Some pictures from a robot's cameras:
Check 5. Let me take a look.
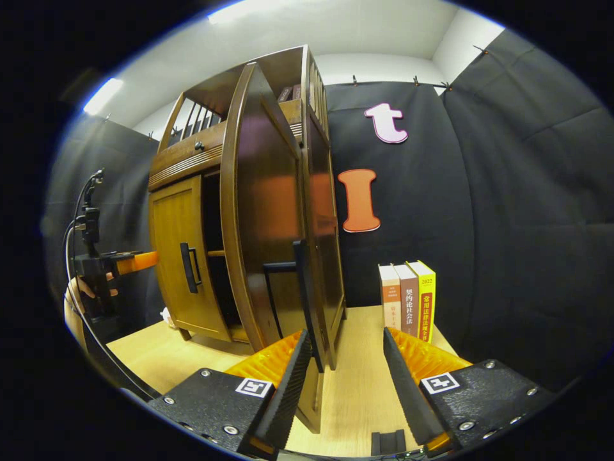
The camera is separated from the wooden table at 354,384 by 36.3 cm.
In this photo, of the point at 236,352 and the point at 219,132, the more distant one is the point at 236,352.
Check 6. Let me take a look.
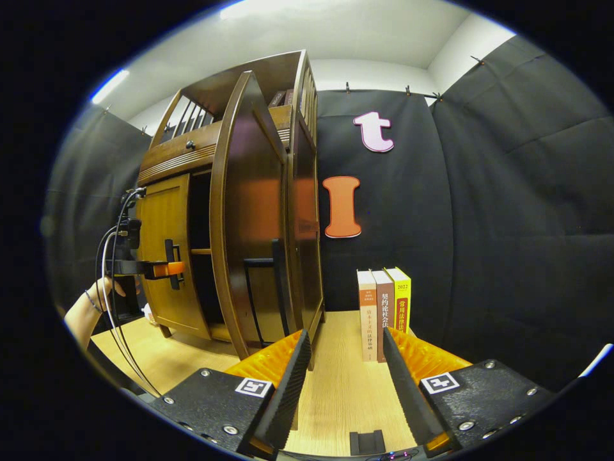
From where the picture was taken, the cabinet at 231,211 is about 15.7 cm away.
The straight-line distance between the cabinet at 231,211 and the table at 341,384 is 52.1 cm.
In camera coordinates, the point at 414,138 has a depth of 89.2 cm.
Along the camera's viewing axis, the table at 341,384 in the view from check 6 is 37.3 cm out.
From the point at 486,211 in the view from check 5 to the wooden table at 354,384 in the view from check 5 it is 95.4 cm.
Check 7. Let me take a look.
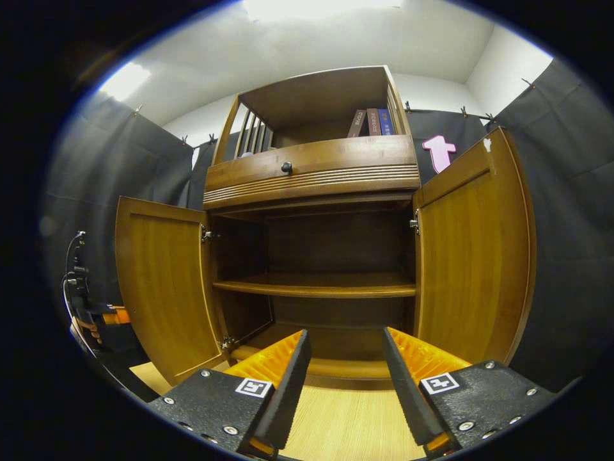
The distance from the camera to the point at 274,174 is 48.2 cm.
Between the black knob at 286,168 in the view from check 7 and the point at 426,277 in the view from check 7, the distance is 40.5 cm.
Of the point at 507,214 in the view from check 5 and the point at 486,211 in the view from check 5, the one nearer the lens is the point at 507,214 in the view from check 5.
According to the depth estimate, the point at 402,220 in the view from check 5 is 86.7 cm from the camera.
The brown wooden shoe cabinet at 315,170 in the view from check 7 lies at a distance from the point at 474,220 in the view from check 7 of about 35.9 cm.
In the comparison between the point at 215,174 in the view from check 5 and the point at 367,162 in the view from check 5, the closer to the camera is the point at 215,174 in the view from check 5.
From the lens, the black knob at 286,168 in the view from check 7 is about 45.8 cm away.
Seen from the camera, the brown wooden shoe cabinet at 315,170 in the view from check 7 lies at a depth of 45.0 cm.
